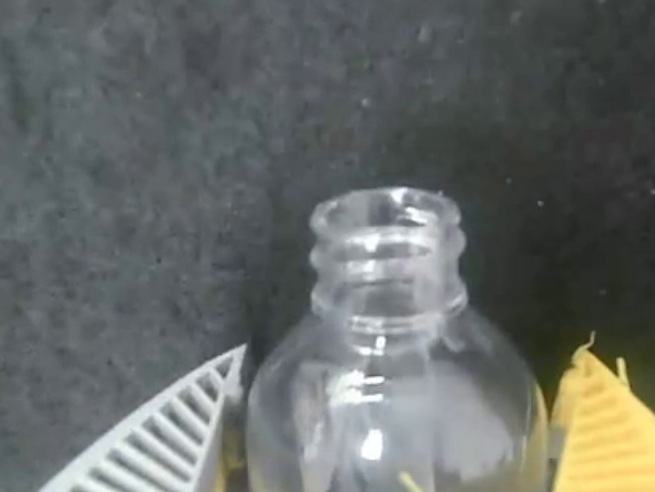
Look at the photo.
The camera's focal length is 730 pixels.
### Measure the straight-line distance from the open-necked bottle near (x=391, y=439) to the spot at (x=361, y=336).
1.4 cm

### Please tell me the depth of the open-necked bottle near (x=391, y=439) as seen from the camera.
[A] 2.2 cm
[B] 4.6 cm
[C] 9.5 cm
[C]

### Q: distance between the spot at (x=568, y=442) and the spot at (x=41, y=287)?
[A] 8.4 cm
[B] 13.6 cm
[A]

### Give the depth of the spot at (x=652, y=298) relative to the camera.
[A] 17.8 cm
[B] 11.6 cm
[B]

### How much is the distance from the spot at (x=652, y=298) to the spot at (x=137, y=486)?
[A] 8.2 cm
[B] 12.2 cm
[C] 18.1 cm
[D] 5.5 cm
[A]

